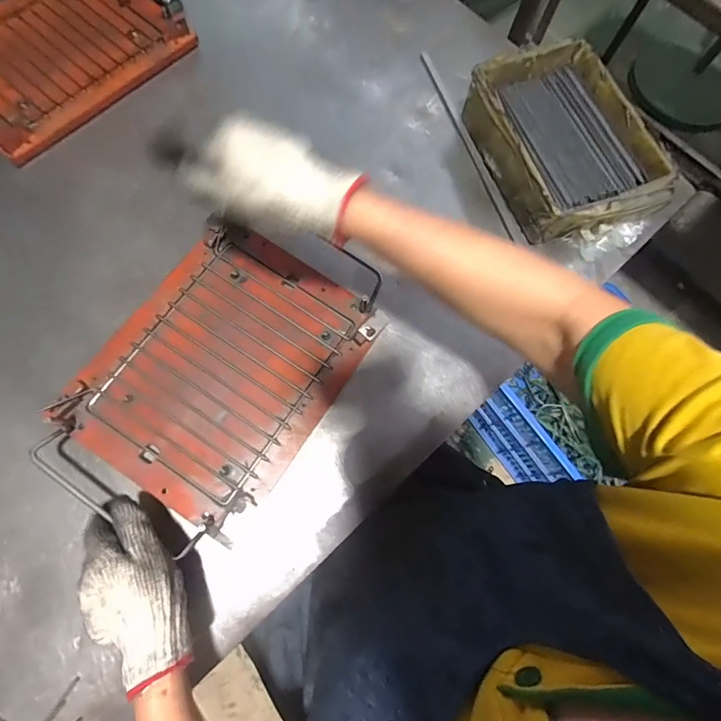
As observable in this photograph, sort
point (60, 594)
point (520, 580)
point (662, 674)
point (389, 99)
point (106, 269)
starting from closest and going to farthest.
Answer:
1. point (662, 674)
2. point (520, 580)
3. point (60, 594)
4. point (106, 269)
5. point (389, 99)

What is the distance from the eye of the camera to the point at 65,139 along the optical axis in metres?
0.541

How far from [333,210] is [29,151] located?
1.587 feet

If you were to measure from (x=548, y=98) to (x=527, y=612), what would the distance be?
1.999 feet

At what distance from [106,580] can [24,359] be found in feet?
0.941

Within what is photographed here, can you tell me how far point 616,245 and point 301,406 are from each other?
45.5 centimetres

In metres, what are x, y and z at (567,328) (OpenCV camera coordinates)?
(0.147, -0.023, 0.296)

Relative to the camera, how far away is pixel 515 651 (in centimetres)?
21.5

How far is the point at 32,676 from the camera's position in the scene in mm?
389

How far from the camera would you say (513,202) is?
553 millimetres

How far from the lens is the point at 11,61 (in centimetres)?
56.8

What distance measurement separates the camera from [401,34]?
0.638m

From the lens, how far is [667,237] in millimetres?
1281

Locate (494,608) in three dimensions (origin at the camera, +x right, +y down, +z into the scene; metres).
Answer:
(0.077, 0.142, 0.239)

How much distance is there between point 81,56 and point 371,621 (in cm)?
77.4

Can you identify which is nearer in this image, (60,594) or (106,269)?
(60,594)

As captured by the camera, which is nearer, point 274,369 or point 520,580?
point 520,580

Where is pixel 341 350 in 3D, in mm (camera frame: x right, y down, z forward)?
(-22, -12, 481)

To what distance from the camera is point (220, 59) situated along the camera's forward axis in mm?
604

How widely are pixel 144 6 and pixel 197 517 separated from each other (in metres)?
0.715

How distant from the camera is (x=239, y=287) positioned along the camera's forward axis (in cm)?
49.2

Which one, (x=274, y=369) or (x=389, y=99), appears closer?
(x=274, y=369)

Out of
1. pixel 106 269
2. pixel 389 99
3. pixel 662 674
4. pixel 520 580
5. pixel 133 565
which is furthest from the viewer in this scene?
pixel 389 99
